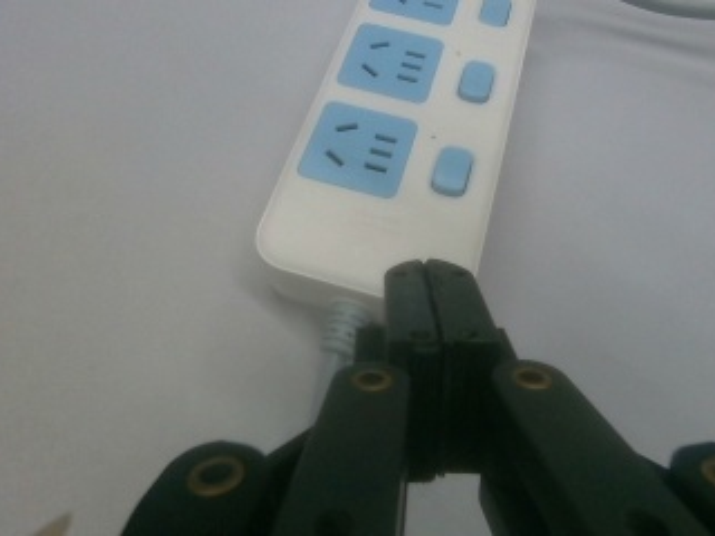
**Question:** Can you tell how far the spot at column 666, row 110 is from the camera? A rough figure will do. Write numbers in words.
**Answer:** twenty-one centimetres

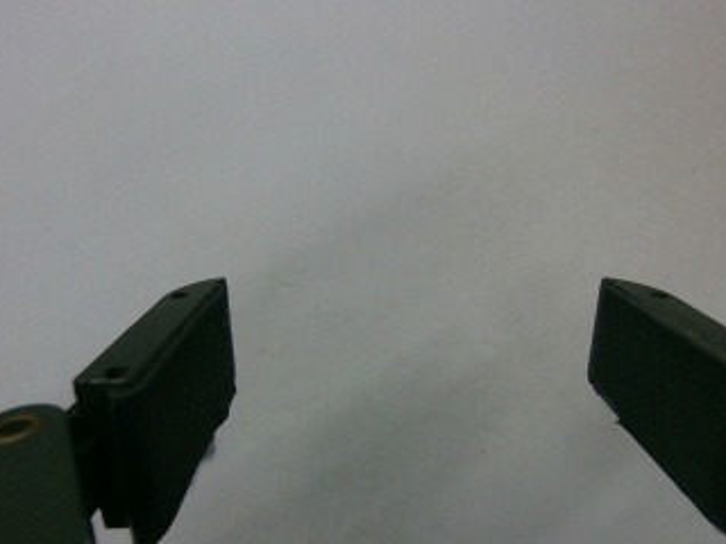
**Question:** Can you tell how far the spot at column 450, row 413 is from the camera? A rough figure will do. Write numbers in words.
**Answer:** thirteen centimetres

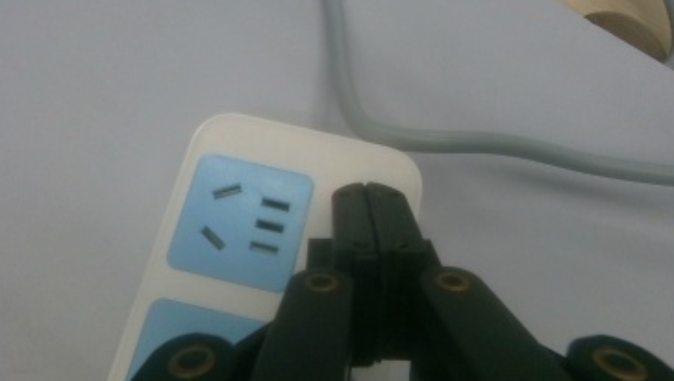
**Question:** Can you tell how far the spot at column 634, row 198 is from the camera? A rough figure will do. Write numbers in words.
**Answer:** sixteen centimetres

